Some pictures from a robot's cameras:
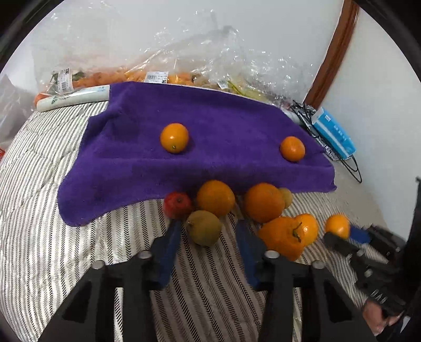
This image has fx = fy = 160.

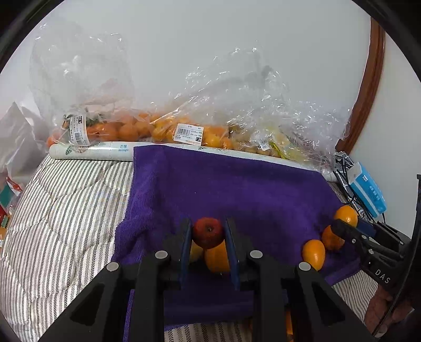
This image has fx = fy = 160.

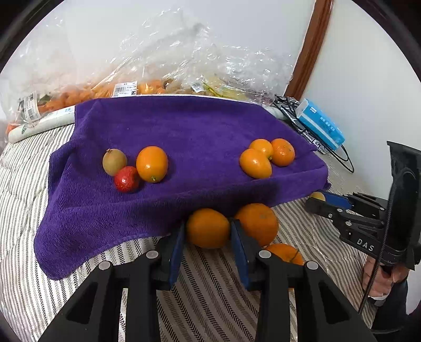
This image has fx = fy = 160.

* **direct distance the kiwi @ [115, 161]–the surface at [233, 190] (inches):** 4.3
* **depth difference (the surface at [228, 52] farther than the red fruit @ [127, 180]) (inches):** 7.1
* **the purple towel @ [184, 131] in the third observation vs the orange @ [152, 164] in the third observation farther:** purple towel
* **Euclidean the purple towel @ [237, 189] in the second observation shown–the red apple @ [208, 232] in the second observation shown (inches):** 5.6
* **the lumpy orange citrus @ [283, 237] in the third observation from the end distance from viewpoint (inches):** 4.3
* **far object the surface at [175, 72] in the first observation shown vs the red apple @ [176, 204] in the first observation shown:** surface at [175, 72] in the first observation shown
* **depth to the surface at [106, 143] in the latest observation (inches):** 6.6
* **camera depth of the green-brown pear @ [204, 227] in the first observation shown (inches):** 4.5
